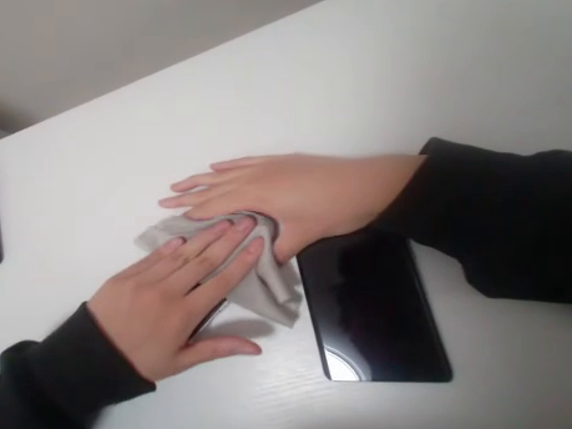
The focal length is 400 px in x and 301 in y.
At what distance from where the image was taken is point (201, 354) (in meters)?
0.27

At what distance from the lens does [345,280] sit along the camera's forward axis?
0.61m

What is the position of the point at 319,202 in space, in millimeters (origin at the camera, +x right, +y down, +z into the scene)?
(19, -10, 260)

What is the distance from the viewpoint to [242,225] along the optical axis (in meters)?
0.30

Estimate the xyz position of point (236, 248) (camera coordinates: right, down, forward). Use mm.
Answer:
(-37, 33, 290)

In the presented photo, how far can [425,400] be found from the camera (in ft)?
0.90

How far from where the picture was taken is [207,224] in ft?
1.00

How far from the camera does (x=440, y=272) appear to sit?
28.1 centimetres

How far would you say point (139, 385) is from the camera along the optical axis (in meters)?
0.28

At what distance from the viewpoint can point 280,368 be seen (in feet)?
0.92

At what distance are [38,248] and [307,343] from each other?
27.5cm

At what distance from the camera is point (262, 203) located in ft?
0.87

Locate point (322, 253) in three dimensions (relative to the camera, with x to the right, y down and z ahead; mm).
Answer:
(47, 74, 608)
